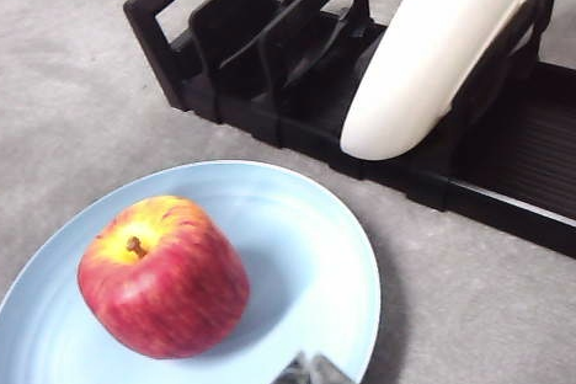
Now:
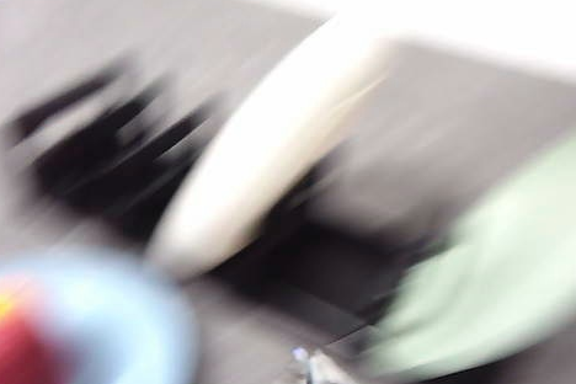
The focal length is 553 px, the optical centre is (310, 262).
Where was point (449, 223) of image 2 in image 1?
out of view
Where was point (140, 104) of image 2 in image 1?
out of view
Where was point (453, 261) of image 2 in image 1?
out of view
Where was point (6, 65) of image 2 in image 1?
out of view
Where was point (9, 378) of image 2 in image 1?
[186, 307]
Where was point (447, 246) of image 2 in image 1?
out of view
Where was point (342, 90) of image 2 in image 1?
out of view
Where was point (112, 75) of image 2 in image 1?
out of view
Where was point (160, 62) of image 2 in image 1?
out of view
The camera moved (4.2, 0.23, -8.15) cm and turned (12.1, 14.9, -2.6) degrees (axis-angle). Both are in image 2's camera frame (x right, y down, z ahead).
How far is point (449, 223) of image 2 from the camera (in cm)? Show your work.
Same point in image 1: out of view, so can't triangulate
Depth by eye: about 47.5 cm
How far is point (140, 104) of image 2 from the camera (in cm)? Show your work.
Same point in image 1: out of view, so can't triangulate
Depth by eye: about 46.6 cm
